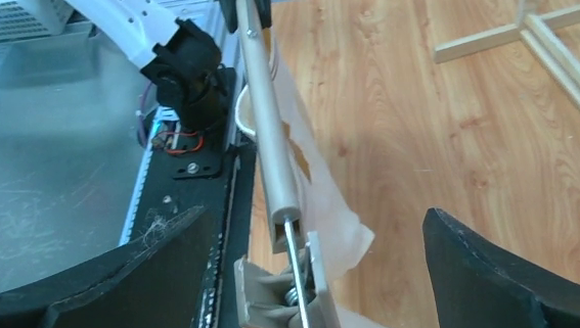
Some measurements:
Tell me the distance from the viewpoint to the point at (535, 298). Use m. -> 0.068 meters
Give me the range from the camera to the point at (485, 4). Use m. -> 0.667 meters
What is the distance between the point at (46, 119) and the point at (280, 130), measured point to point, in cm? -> 68.5 centimeters
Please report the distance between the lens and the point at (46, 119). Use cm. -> 72.9 centimeters
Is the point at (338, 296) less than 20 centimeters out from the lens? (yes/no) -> no
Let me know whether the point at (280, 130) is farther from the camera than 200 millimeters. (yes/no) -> no
